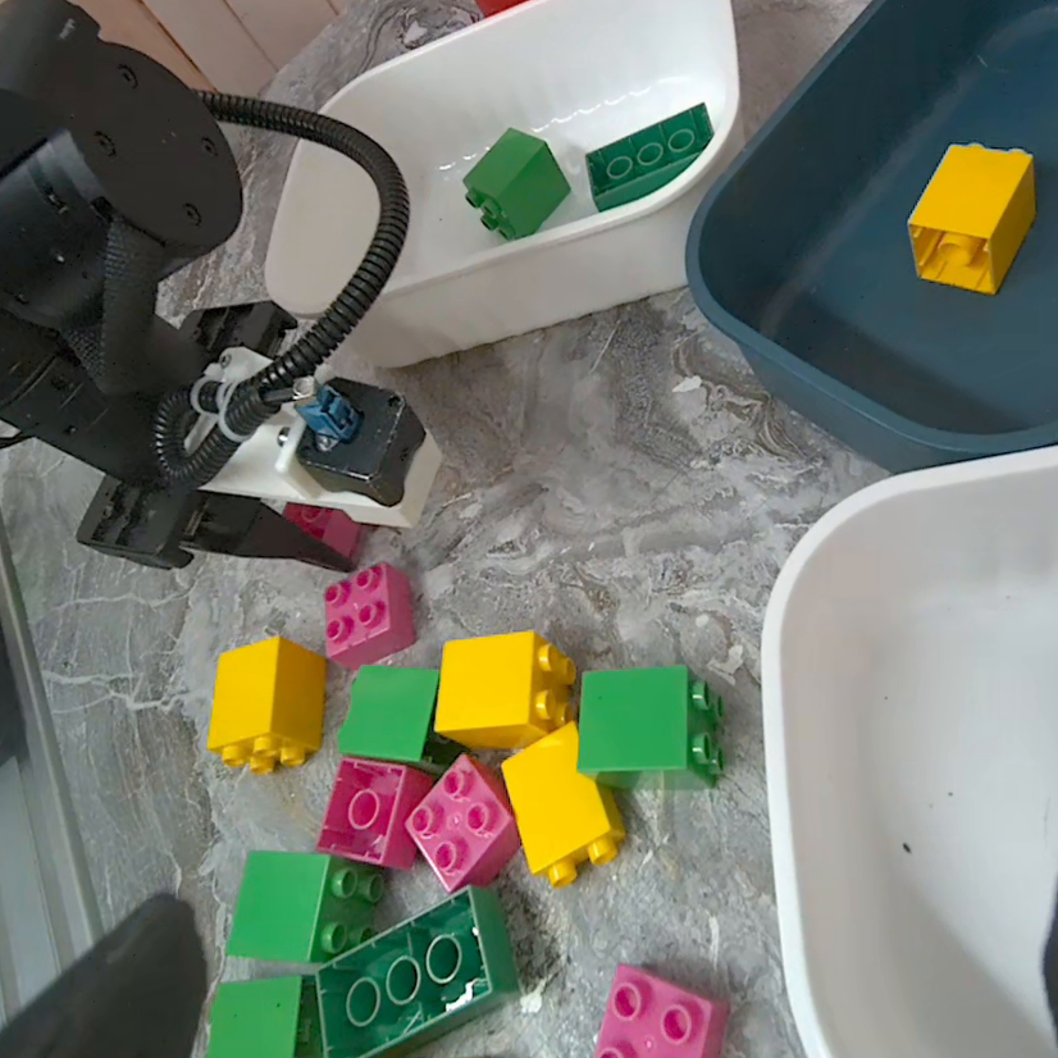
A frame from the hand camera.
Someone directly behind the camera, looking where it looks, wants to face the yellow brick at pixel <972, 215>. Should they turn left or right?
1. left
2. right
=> 2.
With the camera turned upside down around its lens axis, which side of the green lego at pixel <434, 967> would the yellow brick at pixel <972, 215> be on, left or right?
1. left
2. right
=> 1.
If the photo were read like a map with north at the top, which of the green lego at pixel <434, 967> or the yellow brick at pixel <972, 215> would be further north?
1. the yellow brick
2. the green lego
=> 1.
